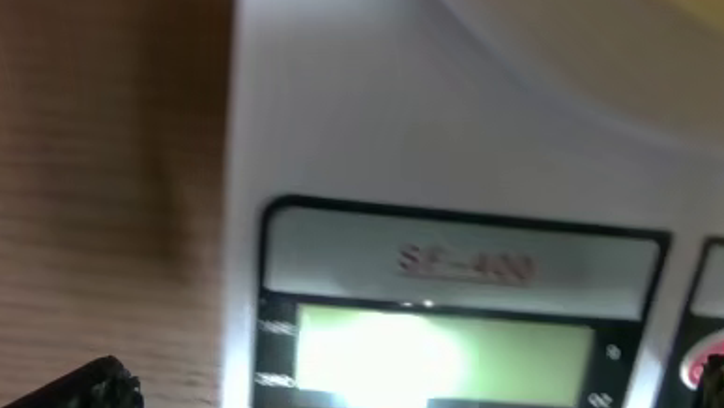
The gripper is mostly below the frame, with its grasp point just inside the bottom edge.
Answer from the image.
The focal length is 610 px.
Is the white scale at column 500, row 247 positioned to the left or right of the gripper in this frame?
Right
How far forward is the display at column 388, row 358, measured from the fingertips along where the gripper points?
Roughly 11 mm
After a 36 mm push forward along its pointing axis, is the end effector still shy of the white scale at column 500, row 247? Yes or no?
No
